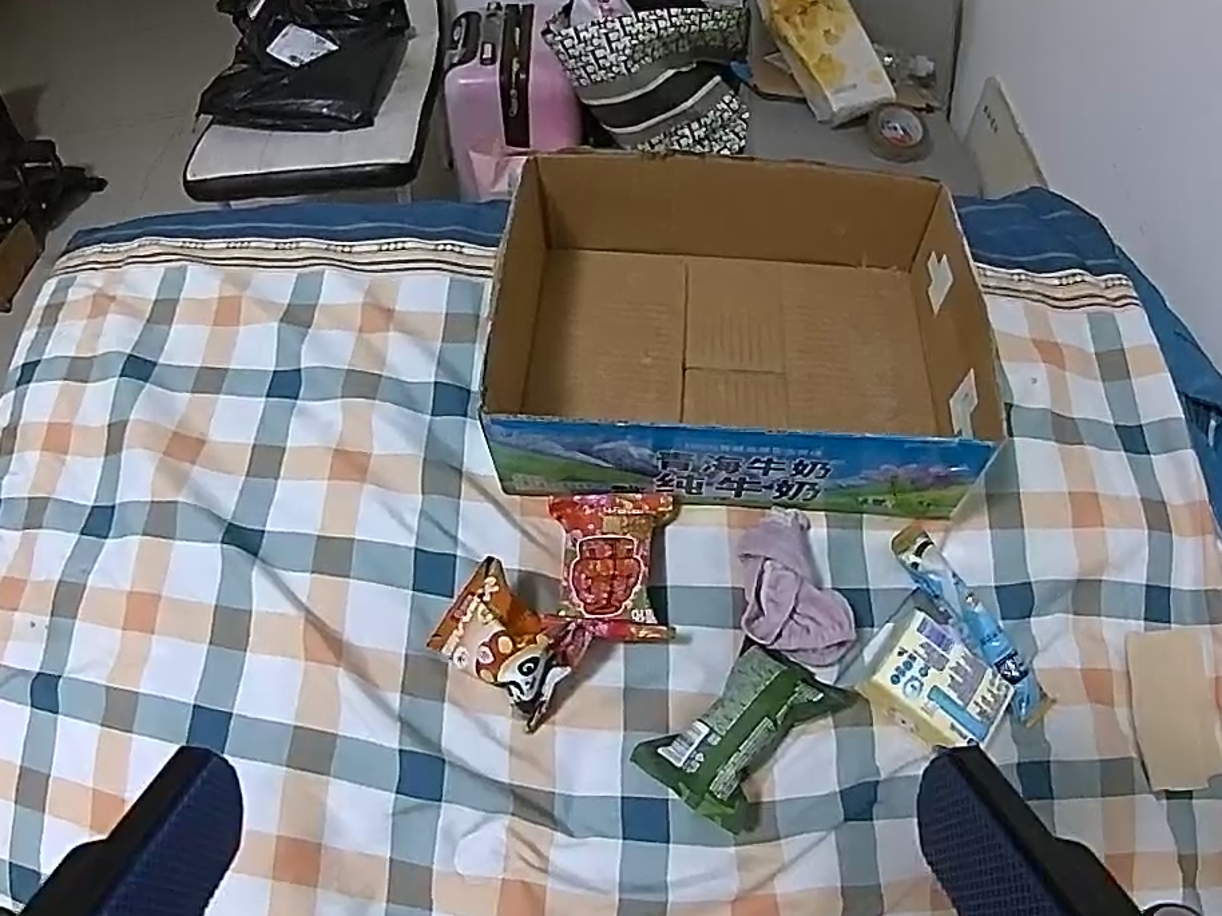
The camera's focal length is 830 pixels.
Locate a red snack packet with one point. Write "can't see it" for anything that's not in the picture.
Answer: (608, 567)
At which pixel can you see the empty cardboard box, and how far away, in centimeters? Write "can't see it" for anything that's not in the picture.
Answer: (960, 297), 55 cm
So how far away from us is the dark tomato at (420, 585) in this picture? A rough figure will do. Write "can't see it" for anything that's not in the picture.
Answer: can't see it
